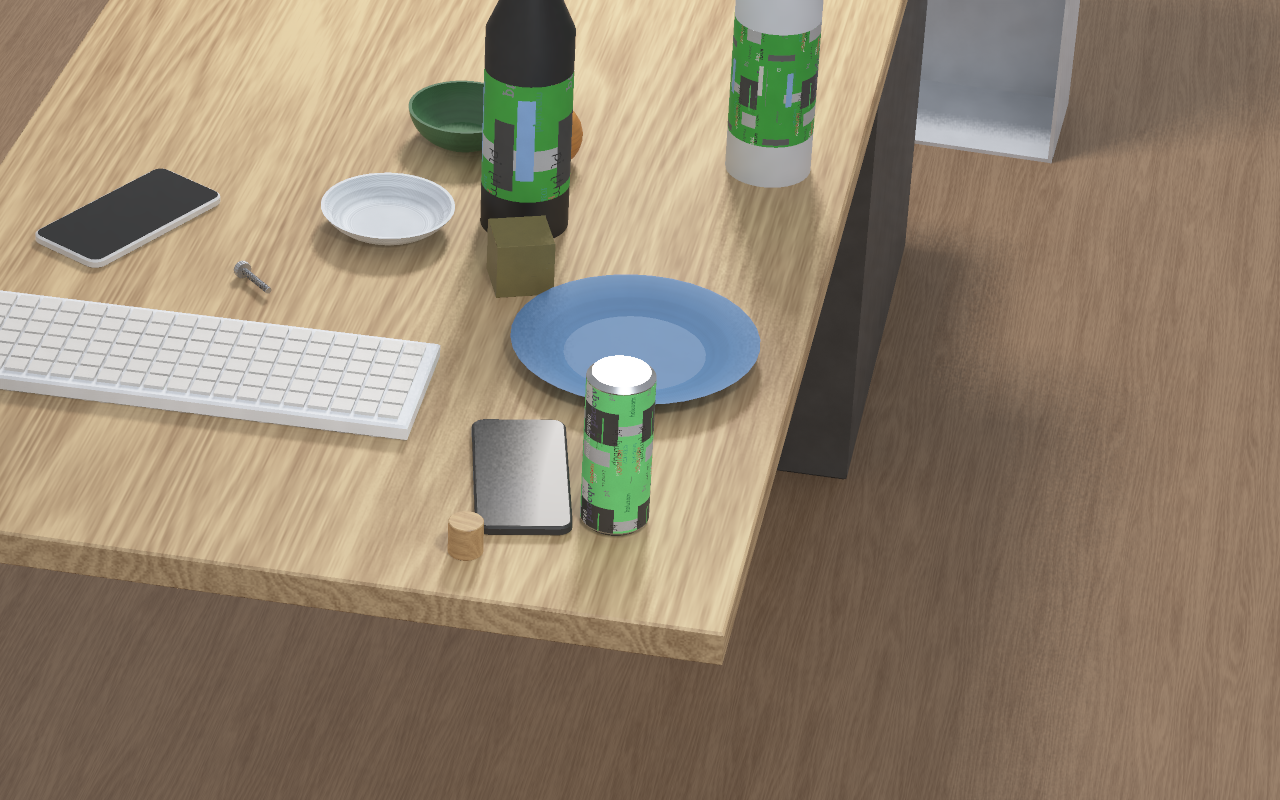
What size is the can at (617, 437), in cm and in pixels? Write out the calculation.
True size ≈ 14.0 cm
Endpoints: (612, 535), (622, 356)
Apparent size = √((622 - 612)² + (535 - 356)²) = 179 px
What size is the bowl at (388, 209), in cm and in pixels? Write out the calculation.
True size ≈ 11.4 cm
Endpoints: (321, 209), (454, 209)
Apparent size = 454 - 321 = 133 px
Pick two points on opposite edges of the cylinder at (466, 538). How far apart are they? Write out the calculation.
True size ≈ 3.7 cm
Endpoints: (466, 511), (466, 560)
Apparent size = 560 - 511 = 49 px
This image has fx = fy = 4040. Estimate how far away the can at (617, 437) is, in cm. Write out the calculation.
Distance = focal length × true size / apparent size = 4040 × 14.0 / 179 = 316.0 cm
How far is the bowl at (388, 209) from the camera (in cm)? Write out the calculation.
Distance = focal length × true size / apparent size = 4040 × 11.4 / 133 = 346.3 cm
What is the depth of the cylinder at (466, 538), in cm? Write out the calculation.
Distance = focal length × true size / apparent size = 4040 × 3.7 / 49 = 305.1 cm
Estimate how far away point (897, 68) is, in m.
4.463
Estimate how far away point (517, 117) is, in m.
3.388
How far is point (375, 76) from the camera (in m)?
3.698
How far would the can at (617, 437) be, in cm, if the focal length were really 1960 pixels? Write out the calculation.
Distance = focal length × true size / apparent size = 1960 × 14.0 / 179 = 153.3 cm
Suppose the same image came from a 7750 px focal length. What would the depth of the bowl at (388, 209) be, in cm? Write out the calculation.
Distance = focal length × true size / apparent size = 7750 × 11.4 / 133 = 664.3 cm
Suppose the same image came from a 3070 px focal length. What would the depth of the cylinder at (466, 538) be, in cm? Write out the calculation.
Distance = focal length × true size / apparent size = 3070 × 3.7 / 49 = 231.8 cm
